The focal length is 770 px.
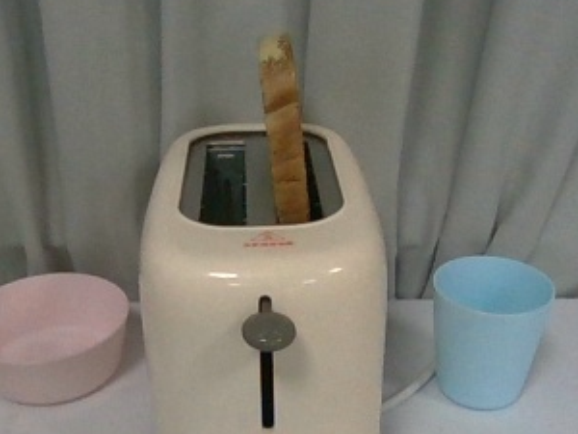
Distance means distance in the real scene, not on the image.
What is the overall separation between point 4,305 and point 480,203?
1.191ft

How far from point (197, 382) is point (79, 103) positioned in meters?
0.238

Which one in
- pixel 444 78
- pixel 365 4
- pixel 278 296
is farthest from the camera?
pixel 444 78

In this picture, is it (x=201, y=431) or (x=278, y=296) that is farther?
(x=201, y=431)

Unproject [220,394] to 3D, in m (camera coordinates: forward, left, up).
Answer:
(0.376, 0.034, -0.089)

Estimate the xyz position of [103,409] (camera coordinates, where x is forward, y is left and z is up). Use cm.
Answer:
(50.7, 12.7, -13.1)

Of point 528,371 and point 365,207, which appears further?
point 528,371

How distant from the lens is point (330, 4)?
502 millimetres

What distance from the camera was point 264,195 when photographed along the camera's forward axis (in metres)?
0.451

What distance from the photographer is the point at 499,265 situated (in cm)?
53.2

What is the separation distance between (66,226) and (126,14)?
0.172 meters

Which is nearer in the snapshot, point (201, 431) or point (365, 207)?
point (201, 431)

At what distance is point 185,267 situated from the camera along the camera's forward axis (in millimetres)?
362

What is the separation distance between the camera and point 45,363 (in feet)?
1.584

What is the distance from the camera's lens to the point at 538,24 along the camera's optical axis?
0.508m

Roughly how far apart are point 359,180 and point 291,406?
0.142 m

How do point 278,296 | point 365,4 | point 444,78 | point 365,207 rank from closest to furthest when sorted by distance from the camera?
1. point 278,296
2. point 365,207
3. point 365,4
4. point 444,78

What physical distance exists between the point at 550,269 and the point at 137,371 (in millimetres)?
336

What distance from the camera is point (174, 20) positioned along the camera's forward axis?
1.657 feet

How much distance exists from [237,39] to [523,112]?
0.200m

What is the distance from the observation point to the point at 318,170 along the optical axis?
46.9 centimetres

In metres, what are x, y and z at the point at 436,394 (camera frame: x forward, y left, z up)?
(0.529, -0.102, -0.123)

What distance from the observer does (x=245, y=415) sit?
38.1 centimetres
